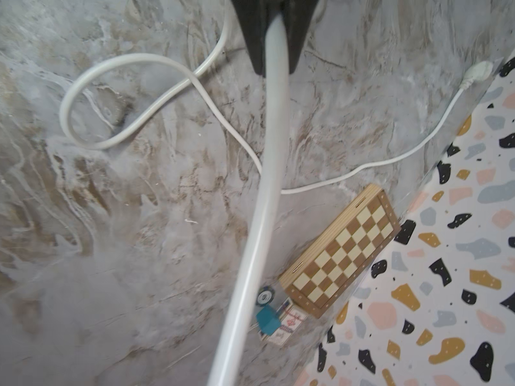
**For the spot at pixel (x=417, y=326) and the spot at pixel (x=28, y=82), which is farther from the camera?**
The spot at pixel (x=417, y=326).

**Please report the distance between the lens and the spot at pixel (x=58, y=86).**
~8.6 inches.

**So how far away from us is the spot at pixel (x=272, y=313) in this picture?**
~15.7 inches.

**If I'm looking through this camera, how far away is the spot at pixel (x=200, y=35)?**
~9.2 inches.

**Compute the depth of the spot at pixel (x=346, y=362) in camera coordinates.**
~18.4 inches.

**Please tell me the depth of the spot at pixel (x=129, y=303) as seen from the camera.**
~12.7 inches.

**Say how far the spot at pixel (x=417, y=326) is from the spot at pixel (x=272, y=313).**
~10.6 inches.

